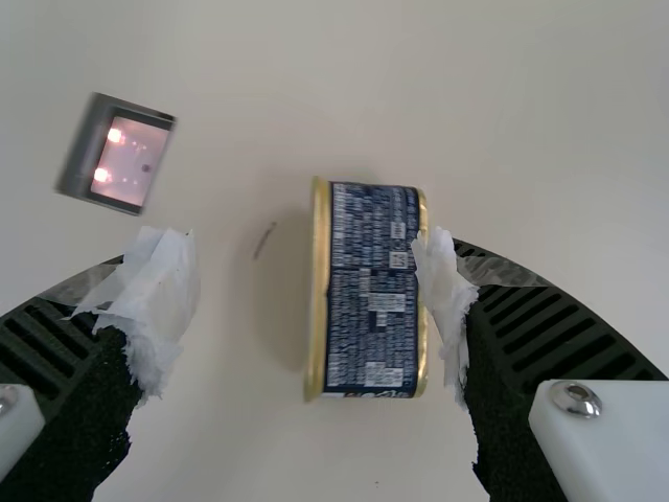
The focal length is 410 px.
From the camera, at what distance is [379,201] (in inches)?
6.89

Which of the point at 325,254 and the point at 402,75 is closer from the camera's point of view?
the point at 325,254

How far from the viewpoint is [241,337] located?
0.683ft

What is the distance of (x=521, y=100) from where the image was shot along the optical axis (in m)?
0.22

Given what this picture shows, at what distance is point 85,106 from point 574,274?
0.28 m

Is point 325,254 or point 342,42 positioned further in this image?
point 342,42

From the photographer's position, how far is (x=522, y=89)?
0.23 meters

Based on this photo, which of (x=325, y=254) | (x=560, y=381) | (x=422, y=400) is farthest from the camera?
(x=422, y=400)

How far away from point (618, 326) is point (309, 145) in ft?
0.63

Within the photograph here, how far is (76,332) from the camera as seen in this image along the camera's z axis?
8.6 centimetres

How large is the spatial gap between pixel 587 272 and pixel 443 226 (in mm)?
83

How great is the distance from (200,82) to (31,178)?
0.10 metres

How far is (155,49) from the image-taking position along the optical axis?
22.3cm

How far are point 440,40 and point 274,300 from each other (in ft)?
0.56

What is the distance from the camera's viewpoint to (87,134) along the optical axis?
8.51 inches

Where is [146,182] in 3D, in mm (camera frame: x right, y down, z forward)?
(-99, -33, 215)

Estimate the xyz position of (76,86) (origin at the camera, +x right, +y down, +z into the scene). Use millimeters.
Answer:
(-140, -86, 219)

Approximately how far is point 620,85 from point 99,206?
0.963ft

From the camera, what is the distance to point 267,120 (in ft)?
0.72

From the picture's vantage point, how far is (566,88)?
0.737ft

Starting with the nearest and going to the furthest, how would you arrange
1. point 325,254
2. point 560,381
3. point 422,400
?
point 560,381 → point 325,254 → point 422,400

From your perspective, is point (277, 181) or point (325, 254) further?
point (277, 181)

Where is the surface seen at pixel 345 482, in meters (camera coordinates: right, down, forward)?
(0.005, 0.119, 0.202)
